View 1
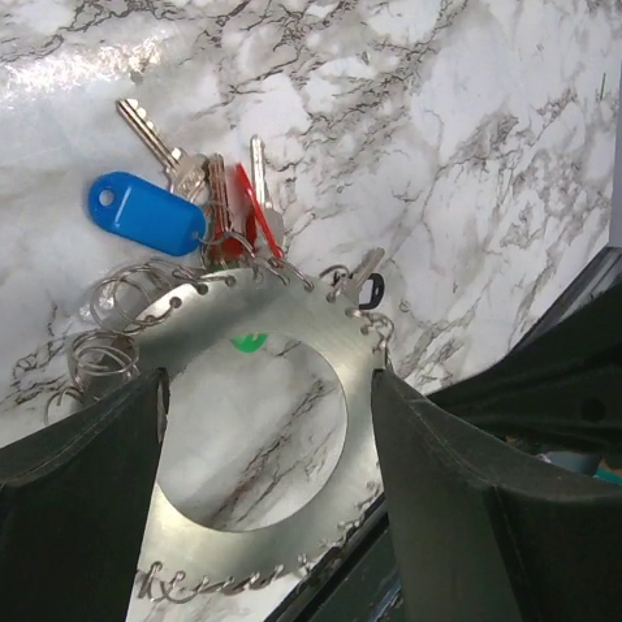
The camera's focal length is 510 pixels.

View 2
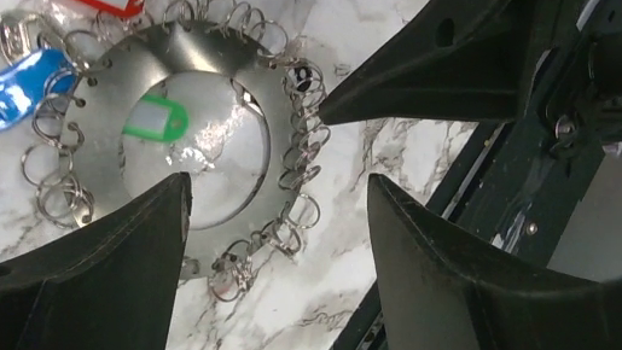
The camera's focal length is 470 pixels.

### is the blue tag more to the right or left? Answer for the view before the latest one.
Left.

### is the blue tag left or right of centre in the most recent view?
Left.

